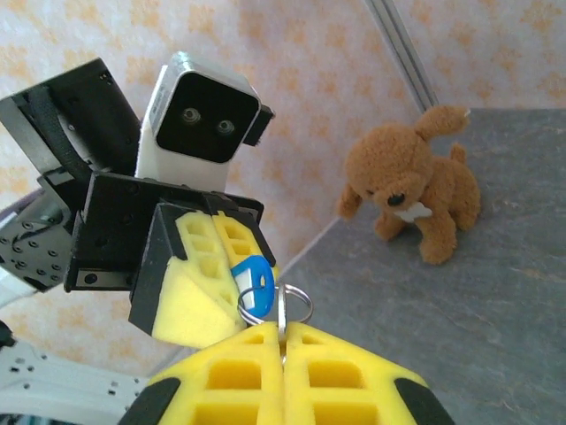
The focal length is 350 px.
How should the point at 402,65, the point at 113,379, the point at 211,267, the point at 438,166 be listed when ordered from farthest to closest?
1. the point at 402,65
2. the point at 438,166
3. the point at 113,379
4. the point at 211,267

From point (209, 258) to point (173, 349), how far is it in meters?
0.737

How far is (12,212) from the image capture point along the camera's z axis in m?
0.284

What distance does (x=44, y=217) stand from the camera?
252 millimetres

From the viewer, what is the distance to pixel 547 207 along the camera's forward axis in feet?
1.555

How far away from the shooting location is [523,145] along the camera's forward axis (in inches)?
22.84

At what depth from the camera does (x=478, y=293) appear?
1.477ft

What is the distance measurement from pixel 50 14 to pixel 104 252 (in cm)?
57.4

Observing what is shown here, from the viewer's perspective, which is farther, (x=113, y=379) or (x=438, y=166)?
(x=438, y=166)

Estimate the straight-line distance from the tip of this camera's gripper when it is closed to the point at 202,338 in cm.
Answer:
4.9

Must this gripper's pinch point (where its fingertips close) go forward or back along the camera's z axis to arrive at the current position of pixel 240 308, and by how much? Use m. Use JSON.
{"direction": "forward", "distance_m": 0.033}

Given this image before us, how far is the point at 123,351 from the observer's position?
28.90 inches

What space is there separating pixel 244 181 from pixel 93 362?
494mm

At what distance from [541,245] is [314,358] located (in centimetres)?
49.2

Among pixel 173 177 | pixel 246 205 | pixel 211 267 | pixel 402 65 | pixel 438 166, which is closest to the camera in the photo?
pixel 211 267

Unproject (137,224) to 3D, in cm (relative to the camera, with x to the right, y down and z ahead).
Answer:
(-7.4, 0.7, 17.0)

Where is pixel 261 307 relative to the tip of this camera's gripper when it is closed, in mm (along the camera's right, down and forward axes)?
(-10, 1, 35)

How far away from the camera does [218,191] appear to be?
0.650 ft

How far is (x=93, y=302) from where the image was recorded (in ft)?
2.243

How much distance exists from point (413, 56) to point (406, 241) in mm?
454

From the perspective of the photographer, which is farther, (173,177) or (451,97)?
(451,97)

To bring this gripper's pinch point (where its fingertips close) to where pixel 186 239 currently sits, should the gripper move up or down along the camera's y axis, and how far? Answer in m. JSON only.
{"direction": "up", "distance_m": 0.023}

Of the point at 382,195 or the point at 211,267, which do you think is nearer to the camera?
the point at 211,267

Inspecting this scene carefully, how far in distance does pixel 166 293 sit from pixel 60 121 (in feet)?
0.477

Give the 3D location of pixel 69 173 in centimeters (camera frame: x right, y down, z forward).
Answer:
(-14.8, -2.4, 23.4)

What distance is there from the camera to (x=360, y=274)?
60.2 centimetres

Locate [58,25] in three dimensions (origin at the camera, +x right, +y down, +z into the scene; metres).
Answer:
(-0.366, -0.296, 0.550)
